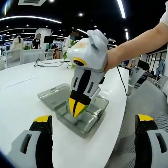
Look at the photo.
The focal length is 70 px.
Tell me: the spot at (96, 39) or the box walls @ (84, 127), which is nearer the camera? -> The spot at (96, 39).
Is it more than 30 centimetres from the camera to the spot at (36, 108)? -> Nope.
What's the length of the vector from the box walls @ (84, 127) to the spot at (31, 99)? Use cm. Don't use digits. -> Twenty-five centimetres.
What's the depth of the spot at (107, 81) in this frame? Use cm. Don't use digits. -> Fifty-seven centimetres.
